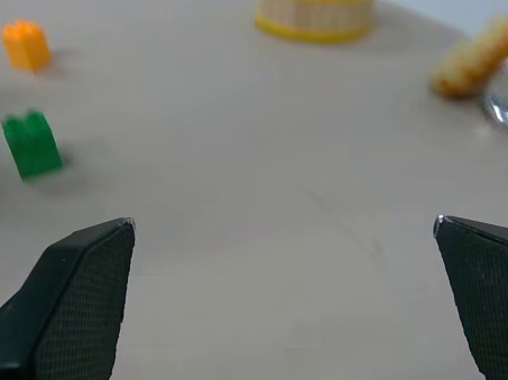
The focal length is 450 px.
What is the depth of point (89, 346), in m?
0.072
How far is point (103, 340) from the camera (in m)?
0.079
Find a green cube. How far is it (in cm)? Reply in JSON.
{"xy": [33, 145], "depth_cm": 31.5}
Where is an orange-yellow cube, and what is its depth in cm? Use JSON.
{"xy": [28, 45], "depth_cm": 45.3}
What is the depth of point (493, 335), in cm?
7.9
